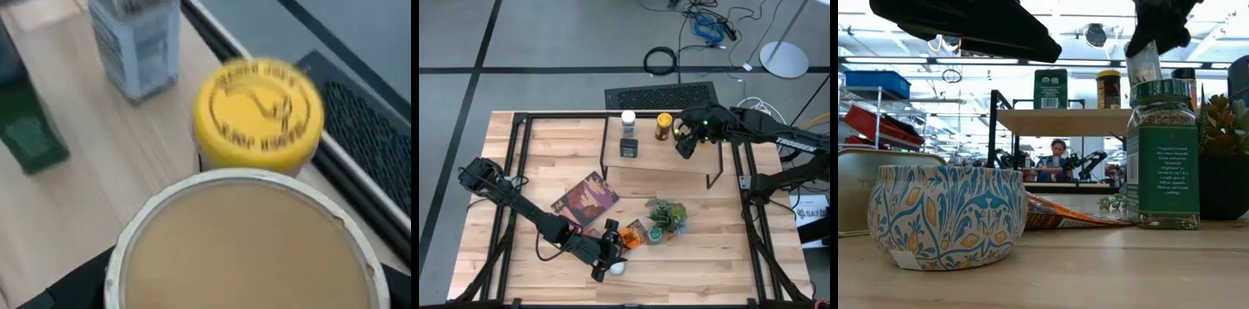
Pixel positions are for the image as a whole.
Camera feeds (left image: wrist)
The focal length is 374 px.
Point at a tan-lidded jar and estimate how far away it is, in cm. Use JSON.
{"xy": [246, 294], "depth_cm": 7.8}
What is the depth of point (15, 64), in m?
0.172
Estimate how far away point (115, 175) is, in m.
0.242
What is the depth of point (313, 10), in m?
1.602
